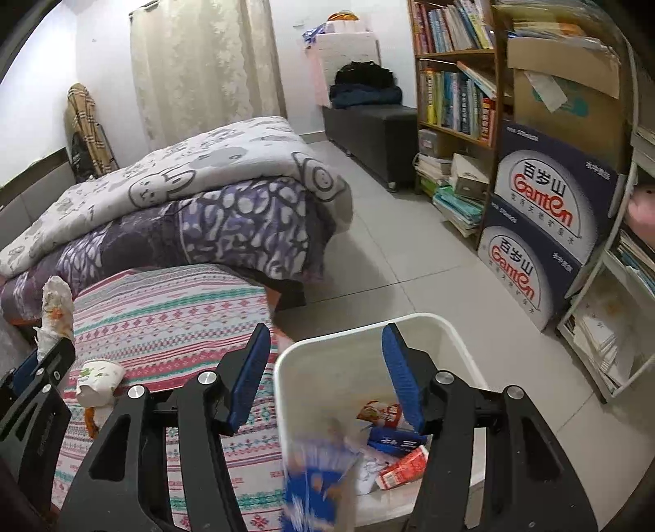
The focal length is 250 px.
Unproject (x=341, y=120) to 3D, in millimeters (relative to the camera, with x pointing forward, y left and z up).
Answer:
(1544, -92, 1027)

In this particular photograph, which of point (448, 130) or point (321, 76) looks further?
point (321, 76)

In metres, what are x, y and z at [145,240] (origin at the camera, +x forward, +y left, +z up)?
(0.451, 0.406, 0.061)

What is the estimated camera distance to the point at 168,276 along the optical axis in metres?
0.426

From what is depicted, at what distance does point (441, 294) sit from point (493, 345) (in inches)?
8.43

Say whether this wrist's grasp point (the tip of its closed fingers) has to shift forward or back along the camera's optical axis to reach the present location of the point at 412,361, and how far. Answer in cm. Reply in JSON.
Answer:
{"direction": "back", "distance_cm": 4.4}

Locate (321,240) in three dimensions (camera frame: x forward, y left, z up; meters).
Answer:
(0.564, 0.014, 0.063)

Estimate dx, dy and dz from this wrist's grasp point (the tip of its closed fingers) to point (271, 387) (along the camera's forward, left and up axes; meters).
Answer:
(0.119, 0.062, -0.094)

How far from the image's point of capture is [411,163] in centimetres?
105.4

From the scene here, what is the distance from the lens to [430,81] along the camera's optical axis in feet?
2.411

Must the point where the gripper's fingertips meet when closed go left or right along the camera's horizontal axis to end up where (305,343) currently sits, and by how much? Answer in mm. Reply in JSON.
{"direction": "left", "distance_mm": 28}

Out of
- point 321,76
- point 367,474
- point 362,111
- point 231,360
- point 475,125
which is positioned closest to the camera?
point 231,360

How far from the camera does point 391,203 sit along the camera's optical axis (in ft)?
3.612

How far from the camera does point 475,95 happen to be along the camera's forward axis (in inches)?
21.99

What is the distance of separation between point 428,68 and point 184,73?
218.3 centimetres

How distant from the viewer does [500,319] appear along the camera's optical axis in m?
0.562

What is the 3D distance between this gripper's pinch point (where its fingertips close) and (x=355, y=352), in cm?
19.4

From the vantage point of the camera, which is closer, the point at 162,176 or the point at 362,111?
the point at 162,176

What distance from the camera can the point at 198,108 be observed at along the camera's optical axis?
180.9cm

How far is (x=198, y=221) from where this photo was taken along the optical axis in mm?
463

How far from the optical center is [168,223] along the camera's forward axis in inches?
18.04

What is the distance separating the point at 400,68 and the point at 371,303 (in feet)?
5.246

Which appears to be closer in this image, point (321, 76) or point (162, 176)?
point (162, 176)

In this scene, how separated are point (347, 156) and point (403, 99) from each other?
1.954ft

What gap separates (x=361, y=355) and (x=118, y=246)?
1.889 feet

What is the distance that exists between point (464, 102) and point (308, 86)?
1804 mm

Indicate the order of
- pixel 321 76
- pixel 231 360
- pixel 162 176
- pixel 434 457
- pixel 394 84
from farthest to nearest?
pixel 321 76 > pixel 394 84 > pixel 162 176 > pixel 231 360 > pixel 434 457
